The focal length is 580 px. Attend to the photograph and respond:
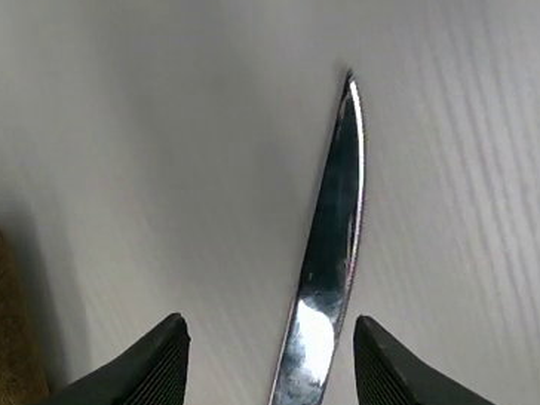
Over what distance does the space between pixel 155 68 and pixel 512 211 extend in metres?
0.120

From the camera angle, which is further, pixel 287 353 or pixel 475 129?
pixel 287 353

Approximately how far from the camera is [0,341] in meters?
0.183

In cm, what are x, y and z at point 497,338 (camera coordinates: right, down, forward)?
(7.7, 4.6, 19.2)

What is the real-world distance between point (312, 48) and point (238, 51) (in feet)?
0.073

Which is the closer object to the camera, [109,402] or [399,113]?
[109,402]

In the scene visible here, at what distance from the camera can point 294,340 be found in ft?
0.650

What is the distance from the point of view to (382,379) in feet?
0.356

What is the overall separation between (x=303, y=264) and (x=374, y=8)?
0.081 m

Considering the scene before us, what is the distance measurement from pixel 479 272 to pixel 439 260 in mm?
14

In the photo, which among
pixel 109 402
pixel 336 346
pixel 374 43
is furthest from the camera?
pixel 336 346

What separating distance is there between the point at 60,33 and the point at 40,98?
0.069 ft

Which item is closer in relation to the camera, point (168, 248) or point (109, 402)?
point (109, 402)

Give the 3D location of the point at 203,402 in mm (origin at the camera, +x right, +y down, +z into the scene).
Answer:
(-24, 73, 207)

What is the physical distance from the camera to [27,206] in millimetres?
195

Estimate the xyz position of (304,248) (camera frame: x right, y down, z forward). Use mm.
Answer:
(11, 15, 191)

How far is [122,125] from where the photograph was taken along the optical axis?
0.612 ft

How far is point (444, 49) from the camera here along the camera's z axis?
174mm

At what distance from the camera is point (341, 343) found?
0.648 feet

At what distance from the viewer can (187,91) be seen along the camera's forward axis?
0.599 feet

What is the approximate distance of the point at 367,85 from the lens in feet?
0.584

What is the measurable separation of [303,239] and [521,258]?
0.071 meters

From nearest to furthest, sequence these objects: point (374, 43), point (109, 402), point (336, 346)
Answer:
point (109, 402) < point (374, 43) < point (336, 346)
